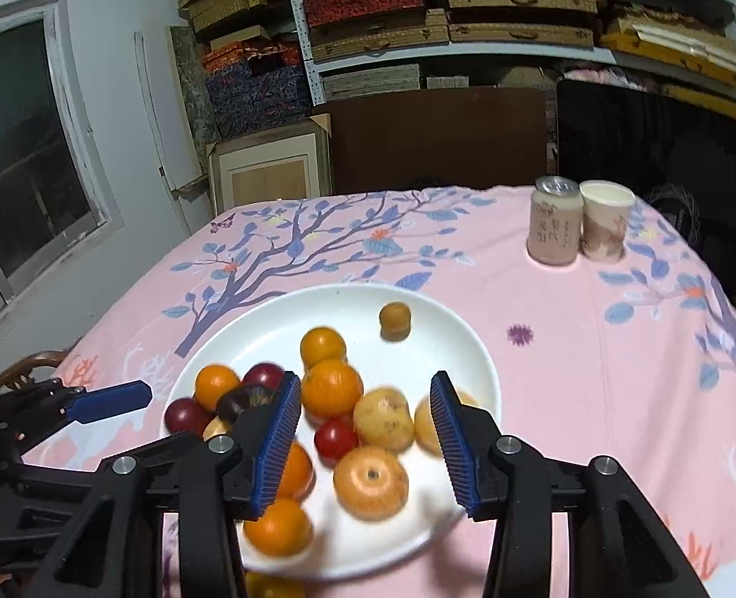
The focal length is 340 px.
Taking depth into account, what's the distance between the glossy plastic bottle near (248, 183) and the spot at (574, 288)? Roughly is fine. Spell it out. not in frame
Estimate the camera's range to the drink can. Roughly is fine. Spell it out. thirty-three centimetres
I'd like the distance from the camera to the small brown fruit near (394, 319). Roughly is fine. Spell it out. twenty-nine centimetres
Locate the white oval plate with one point. (454, 338)
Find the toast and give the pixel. toast not visible
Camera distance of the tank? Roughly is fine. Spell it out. not in view
